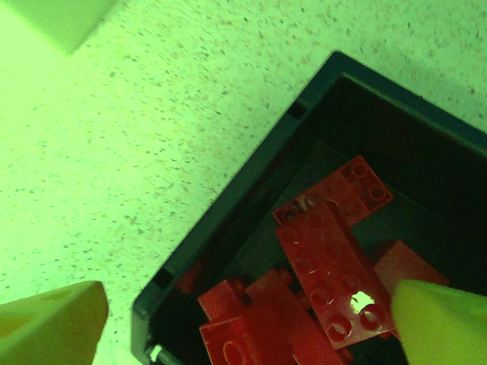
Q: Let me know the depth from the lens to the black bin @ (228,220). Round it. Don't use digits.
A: five inches
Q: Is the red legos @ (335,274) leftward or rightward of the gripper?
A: right
